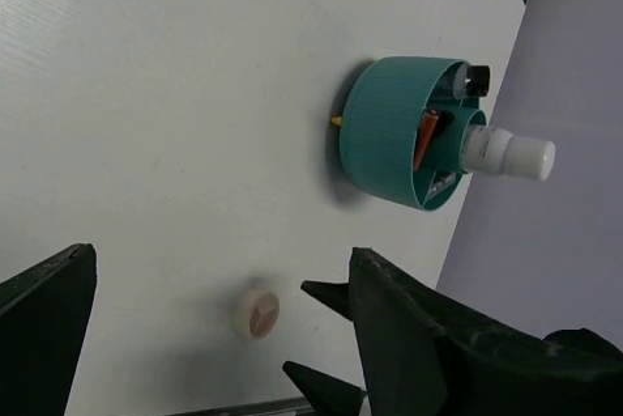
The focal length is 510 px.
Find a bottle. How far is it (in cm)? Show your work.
Location: (493, 151)
Endpoints: (505, 174), (511, 132)
Size in pixels = sqrt((511 - 505)^2 + (174 - 132)^2) = 42 px
Real size: about 3.6 cm
Distance from the camera = focal length * real size / size in pixels = 510 * 3.6 / 42 = 43.7 cm
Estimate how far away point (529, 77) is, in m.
0.88
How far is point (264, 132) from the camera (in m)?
0.44
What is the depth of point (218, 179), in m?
0.42
